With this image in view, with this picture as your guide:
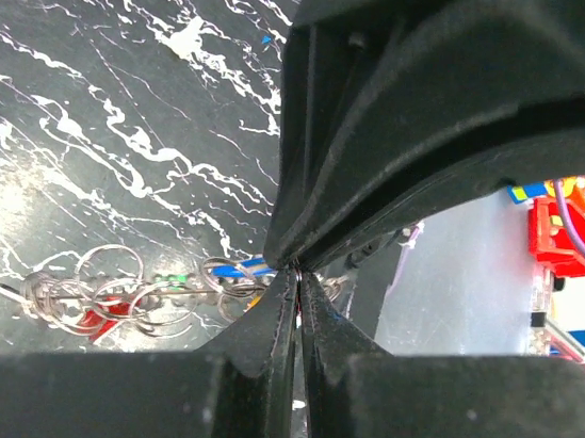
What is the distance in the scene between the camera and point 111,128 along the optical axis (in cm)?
39.1

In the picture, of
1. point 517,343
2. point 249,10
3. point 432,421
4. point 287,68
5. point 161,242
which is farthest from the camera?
point 517,343

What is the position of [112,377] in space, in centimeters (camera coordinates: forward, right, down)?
(3.3, -1.4, 1.2)

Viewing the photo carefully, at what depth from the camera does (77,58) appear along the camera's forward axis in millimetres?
387

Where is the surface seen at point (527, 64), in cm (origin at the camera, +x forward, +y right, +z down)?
(6.0, 3.4, -2.2)

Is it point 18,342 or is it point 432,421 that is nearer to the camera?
point 432,421

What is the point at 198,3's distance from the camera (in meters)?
0.48

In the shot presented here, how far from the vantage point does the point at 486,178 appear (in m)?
0.10

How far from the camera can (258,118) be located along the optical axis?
0.50 metres

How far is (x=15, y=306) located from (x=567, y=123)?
0.36 m

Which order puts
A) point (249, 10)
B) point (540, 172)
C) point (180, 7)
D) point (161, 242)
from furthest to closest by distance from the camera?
1. point (249, 10)
2. point (180, 7)
3. point (161, 242)
4. point (540, 172)

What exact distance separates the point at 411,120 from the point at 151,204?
0.35 metres

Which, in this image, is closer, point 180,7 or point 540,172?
point 540,172

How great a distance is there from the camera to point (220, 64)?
18.94 inches

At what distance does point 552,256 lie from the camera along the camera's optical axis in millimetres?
809

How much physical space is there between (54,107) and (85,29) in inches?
3.48

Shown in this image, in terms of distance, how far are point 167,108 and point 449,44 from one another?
0.41 metres

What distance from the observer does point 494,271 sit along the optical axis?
73.7cm

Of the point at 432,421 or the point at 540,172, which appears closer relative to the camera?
the point at 432,421

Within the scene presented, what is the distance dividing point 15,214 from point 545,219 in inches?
35.08

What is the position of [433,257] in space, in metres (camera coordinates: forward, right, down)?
(0.638, 0.218, 0.059)

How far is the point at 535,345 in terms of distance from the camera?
0.77 metres

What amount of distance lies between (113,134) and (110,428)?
15.83 inches
